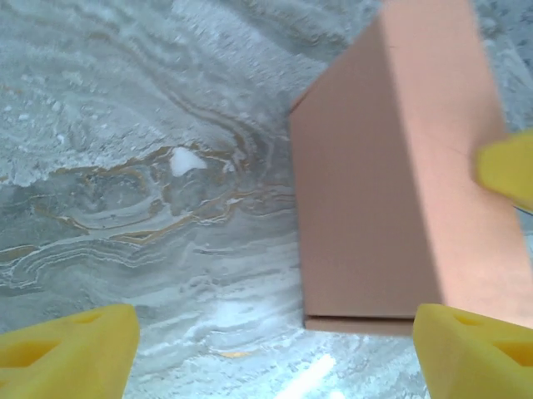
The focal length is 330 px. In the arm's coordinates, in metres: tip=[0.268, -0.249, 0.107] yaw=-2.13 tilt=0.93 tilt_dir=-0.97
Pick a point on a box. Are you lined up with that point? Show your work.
Box: pixel (402, 233)
Spot straight below the gripper: (192, 325)
Error right in the image ≈ 0.062 m
Error up in the image ≈ 0.035 m
Image right, in the arm's axes = (cos(yaw), sin(yaw)) = (cos(-2.13), sin(-2.13)) = (-0.531, -0.848)
Image up, in the arm's axes = (-sin(yaw), cos(yaw)) = (0.848, -0.531)
Move = error right × image right + error up × image up = 0.062 × (-0.531, -0.848) + 0.035 × (0.848, -0.531) = (-0.003, -0.071) m
Target = tip + move = (0.268, -0.249) + (-0.003, -0.071) = (0.265, -0.320) m
Distance to move = √((-0.003)² + (-0.071)²) = 0.071 m
Lined up (within 0.02 m)? 0.071 ≥ 0.02, so no
